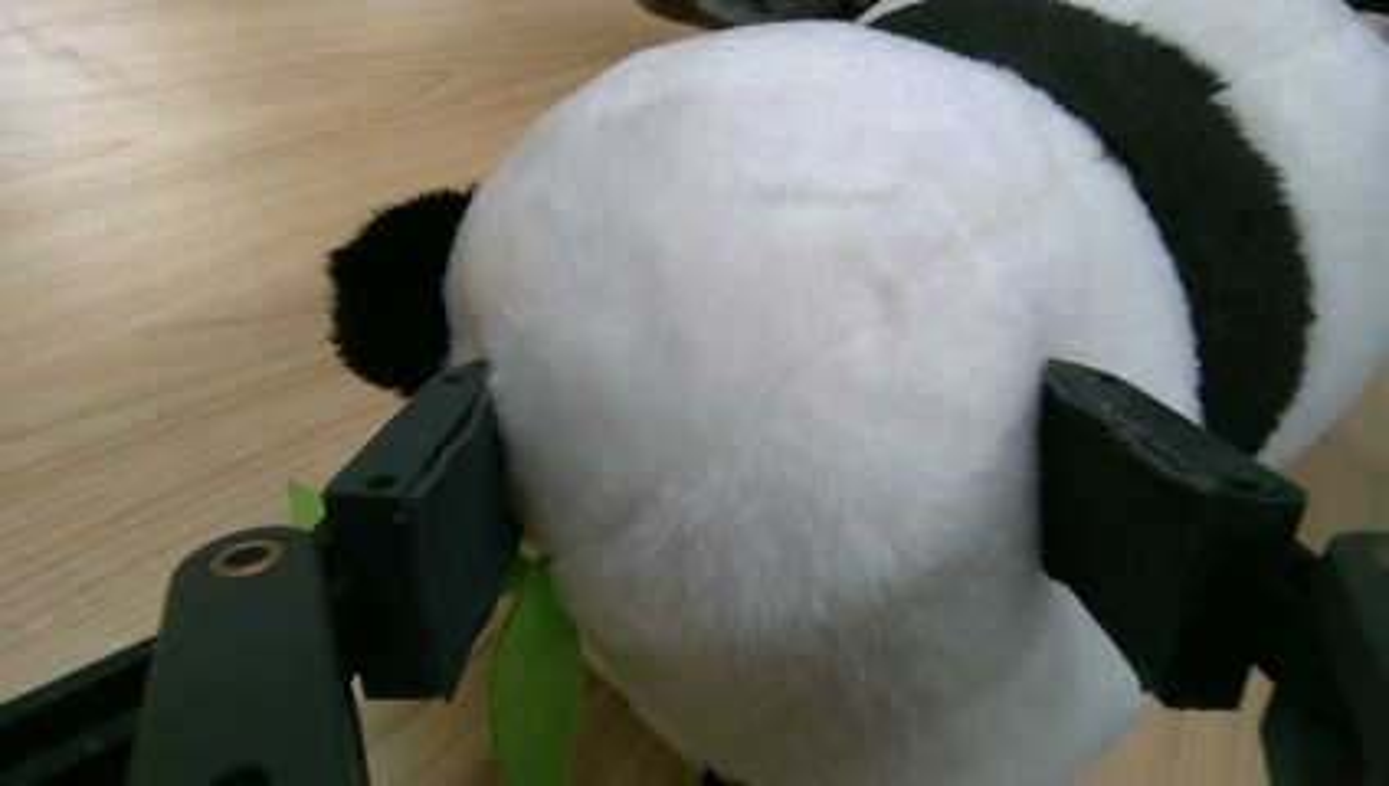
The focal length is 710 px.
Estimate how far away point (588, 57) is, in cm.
28.0
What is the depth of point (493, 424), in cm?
9.1
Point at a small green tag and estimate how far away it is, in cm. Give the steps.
Location: (535, 673)
Endpoints: (489, 671), (588, 671)
Size in the image = 588 − 489 = 99 px
Real size ≈ 1.4 cm
Distance = focal length × real size ÷ size in the image = 710 × 1.4 ÷ 99 = 10.0 cm
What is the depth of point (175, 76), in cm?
19.6
